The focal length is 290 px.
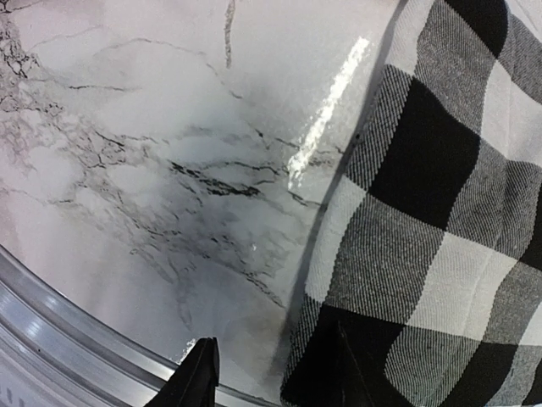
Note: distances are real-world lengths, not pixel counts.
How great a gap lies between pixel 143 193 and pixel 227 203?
0.097 ft

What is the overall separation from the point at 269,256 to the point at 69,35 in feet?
0.392

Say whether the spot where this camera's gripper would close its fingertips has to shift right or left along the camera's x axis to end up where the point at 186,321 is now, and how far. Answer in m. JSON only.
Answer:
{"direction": "left", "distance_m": 0.030}

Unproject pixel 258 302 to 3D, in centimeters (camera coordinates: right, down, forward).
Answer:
(-0.2, 3.6, 9.9)

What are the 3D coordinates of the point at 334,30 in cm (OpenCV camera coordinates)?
(2.5, -6.1, 9.0)

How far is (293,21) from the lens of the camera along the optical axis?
0.293 feet

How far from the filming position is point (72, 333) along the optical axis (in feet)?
0.333

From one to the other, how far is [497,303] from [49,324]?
0.669 feet

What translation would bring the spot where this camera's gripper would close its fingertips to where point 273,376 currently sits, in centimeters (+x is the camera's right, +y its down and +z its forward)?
(0.3, 1.8, 0.9)

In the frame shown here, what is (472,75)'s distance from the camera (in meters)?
0.088

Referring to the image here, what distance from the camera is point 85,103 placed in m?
0.091

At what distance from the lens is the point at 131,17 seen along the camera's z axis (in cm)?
8.8

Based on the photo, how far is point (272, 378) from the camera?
103mm

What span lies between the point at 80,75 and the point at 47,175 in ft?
0.135

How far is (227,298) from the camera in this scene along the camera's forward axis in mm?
99

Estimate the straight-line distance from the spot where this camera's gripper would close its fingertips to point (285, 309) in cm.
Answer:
1.6

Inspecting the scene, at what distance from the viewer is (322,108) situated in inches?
3.65

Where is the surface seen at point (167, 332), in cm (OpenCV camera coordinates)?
(-3.7, 5.0, 10.0)

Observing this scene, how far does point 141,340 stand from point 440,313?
12.0 centimetres

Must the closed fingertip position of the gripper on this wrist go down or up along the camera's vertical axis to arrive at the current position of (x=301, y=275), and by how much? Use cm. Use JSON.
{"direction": "up", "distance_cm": 2.6}

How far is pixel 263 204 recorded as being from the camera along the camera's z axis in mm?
96

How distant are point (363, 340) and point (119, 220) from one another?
99mm
